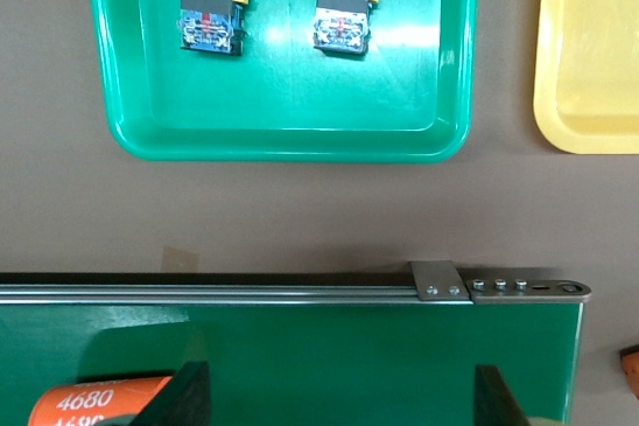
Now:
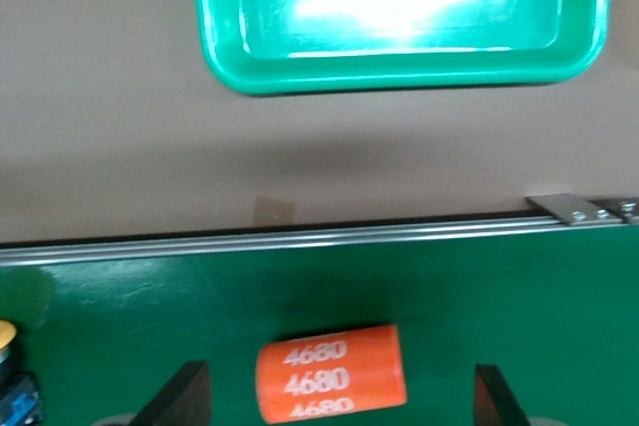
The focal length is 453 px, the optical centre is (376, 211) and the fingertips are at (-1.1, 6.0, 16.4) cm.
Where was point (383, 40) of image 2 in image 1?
[274, 118]
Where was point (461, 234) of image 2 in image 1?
[323, 301]
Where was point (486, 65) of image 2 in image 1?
[367, 147]
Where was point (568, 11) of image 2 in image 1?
[440, 100]
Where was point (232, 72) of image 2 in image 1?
[135, 144]
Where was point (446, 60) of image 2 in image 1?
[330, 139]
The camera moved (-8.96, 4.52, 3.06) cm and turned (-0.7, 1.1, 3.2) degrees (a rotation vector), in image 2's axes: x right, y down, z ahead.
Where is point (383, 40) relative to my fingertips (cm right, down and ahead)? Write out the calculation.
Same point in image 1: (274, 118)
Lens distortion: small
Without the rotation = (274, 118) rotated by (0.7, -1.1, -3.2) degrees = (259, 118)
Shift in x = 259 - 383 = -124 px
Pixels from centre = 259 - 376 = -117 px
Depth = (focal length · move right - pixels from centre · move ahead) / shift = (453 · (-8.96) - (-117) · 3.06) / (-124) = (-4058.88 - (-358.02)) / (-124) = -3700.86 / (-124) = 29.8 cm
Right of the camera ≈ 0.5 cm
Down from the camera ≈ -11.4 cm
Offset = (right, down, depth) - fingertips = (0.5, -11.4, 29.8) - (-1.1, 6.0, 16.4) = (1.6, -17.4, 13.4) cm
Between the fingers? no
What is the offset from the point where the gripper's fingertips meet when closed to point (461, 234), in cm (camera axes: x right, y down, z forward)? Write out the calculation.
Same point in image 1: (323, 301)
Lens distortion: small
Without the rotation = (323, 301) rotated by (0.7, -1.1, -3.2) degrees = (319, 299)
Shift in x = 319 - 461 = -142 px
Pixels from centre = 319 - 376 = -57 px
Depth = (focal length · move right - pixels from centre · move ahead) / shift = (453 · (-8.96) - (-57) · 3.06) / (-142) = (-4058.88 - (-174.42)) / (-142) = -3884.46 / (-142) = 27.4 cm
Right of the camera = (x - centre x) · depth / focal length = (461 - 376) · 27.4 / 453 = 5.1 cm
Down from the camera = (y - centre y) · depth / focal length = (234 - 211) · 27.4 / 453 = 1.4 cm
Offset = (right, down, depth) - fingertips = (5.1, 1.4, 27.4) - (-1.1, 6.0, 16.4) = (6.2, -4.6, 11.0) cm
Between the fingers? no
